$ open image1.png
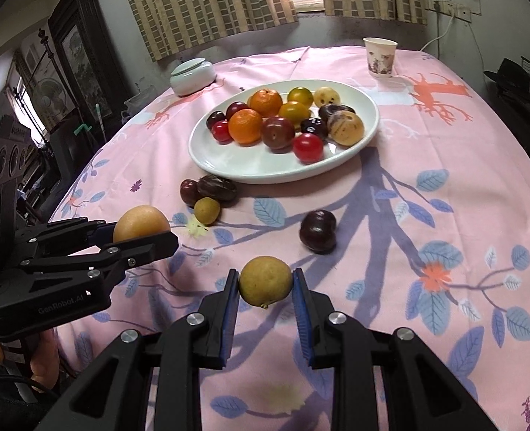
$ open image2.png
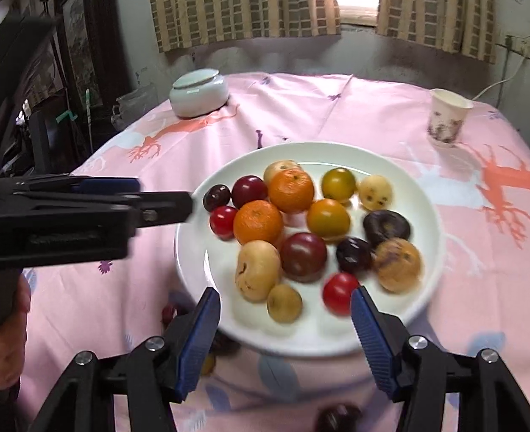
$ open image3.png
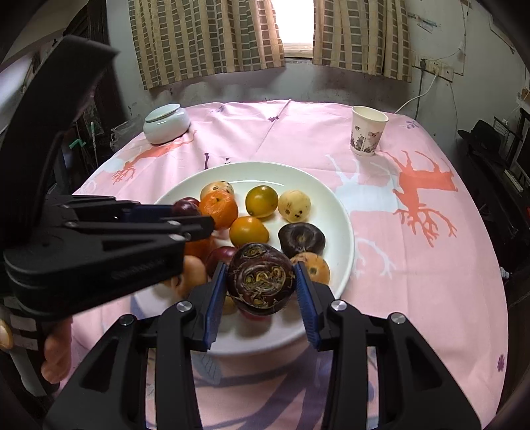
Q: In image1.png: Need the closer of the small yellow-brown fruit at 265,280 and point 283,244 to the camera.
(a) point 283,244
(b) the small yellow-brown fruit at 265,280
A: b
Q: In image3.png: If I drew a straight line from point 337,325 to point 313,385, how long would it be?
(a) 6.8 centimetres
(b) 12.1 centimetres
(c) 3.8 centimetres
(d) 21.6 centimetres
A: b
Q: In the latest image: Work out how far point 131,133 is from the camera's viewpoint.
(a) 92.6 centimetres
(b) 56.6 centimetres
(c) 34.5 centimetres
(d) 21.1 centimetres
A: a
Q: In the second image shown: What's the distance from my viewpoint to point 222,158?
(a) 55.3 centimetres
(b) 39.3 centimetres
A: b
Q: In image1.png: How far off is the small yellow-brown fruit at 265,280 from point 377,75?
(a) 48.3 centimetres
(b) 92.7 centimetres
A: a
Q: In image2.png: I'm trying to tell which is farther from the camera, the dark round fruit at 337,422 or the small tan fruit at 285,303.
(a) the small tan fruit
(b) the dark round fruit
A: a
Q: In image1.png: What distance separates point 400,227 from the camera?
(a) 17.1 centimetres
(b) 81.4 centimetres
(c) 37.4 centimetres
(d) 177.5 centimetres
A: a
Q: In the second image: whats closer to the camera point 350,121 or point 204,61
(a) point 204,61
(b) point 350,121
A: b
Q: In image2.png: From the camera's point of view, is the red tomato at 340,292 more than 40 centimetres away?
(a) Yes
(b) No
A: b
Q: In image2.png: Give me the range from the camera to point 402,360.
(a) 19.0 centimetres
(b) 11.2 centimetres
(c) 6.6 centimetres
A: c
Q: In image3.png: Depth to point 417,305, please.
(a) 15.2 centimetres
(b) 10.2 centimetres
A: a
